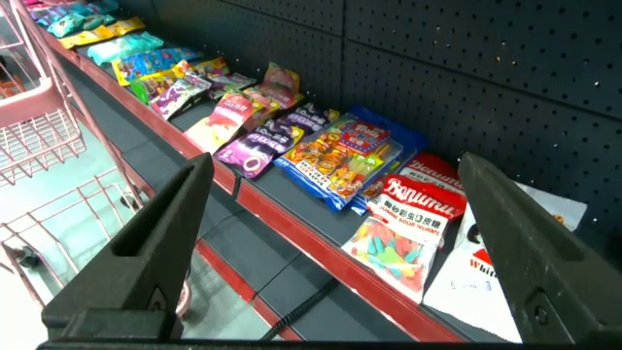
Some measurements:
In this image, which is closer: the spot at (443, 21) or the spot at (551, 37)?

The spot at (551, 37)

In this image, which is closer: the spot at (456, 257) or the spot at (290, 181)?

The spot at (456, 257)

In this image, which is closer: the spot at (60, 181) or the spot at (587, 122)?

The spot at (587, 122)

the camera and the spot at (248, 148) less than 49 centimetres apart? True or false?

False

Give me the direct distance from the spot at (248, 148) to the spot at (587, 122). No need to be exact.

54 centimetres

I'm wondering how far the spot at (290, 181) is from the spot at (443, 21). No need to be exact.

35 centimetres

